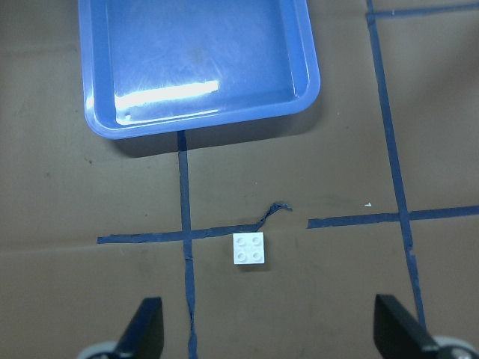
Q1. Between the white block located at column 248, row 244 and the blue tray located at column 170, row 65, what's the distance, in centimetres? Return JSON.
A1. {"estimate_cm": 23.6}

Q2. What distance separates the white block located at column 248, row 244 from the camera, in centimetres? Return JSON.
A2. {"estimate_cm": 36.2}

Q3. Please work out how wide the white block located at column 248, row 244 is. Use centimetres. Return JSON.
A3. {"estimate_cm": 3.1}

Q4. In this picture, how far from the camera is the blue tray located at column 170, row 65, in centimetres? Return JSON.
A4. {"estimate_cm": 42.4}

